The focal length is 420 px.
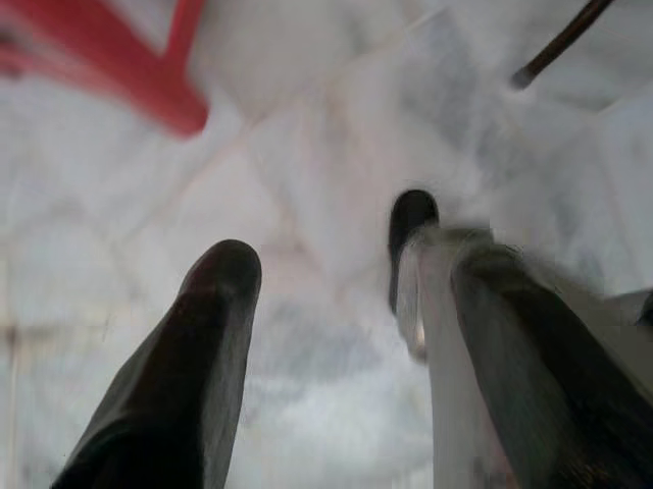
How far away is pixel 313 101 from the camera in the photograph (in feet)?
1.991

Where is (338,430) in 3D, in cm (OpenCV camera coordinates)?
(1.4, 29.5, 66.0)

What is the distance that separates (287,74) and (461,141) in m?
0.273

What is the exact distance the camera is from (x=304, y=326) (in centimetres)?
64.3

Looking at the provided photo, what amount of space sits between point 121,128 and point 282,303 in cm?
35.7

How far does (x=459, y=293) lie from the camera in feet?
0.313

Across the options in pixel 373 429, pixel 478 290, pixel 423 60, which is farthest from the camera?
pixel 373 429

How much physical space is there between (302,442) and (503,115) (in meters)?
0.590

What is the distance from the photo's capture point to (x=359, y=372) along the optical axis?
64.8 centimetres

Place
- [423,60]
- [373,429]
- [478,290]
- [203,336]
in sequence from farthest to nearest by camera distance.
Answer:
[373,429] → [423,60] → [478,290] → [203,336]

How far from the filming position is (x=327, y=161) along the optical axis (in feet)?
2.021

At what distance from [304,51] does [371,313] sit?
0.401 meters

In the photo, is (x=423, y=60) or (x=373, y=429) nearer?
(x=423, y=60)

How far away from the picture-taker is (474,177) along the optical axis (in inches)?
24.12

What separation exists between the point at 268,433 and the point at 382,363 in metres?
0.215

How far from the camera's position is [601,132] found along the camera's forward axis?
60.0 cm

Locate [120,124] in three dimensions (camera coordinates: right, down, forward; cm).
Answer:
(-31.3, -18.1, 61.9)

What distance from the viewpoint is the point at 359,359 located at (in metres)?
0.646

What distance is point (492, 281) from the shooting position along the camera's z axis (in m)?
0.083

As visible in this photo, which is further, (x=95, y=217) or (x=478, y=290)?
(x=95, y=217)

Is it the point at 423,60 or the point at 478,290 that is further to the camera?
the point at 423,60

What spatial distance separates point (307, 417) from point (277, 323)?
0.160 metres

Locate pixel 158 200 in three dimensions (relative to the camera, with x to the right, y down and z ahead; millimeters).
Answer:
(-260, -69, 630)
